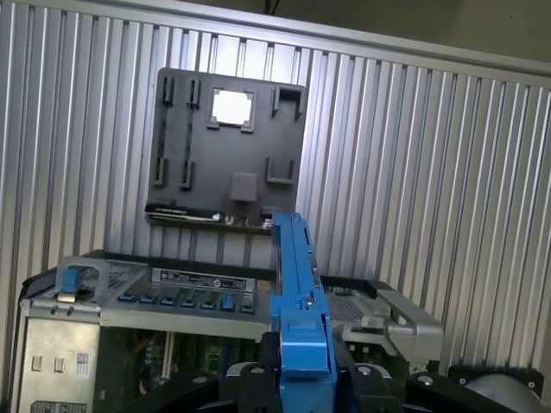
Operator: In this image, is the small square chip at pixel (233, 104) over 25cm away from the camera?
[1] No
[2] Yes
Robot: [2] Yes
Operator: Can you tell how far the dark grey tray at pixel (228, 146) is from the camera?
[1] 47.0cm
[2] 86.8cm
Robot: [1] 47.0cm
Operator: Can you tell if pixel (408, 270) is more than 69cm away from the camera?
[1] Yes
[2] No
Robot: [2] No
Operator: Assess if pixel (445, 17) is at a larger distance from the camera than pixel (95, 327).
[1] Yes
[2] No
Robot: [1] Yes
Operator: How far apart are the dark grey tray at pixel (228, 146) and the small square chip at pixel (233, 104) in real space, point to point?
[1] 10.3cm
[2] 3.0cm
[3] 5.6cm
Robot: [3] 5.6cm
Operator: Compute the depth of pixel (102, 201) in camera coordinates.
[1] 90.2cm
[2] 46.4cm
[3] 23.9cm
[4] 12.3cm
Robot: [2] 46.4cm
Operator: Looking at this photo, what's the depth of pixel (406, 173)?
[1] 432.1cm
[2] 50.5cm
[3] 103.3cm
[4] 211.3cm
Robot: [2] 50.5cm
